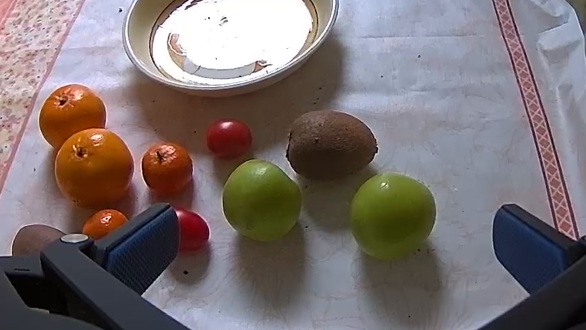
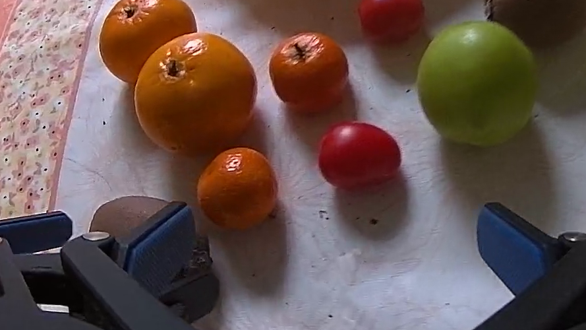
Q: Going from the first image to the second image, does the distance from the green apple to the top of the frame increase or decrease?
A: decrease
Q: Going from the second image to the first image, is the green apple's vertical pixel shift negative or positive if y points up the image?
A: negative
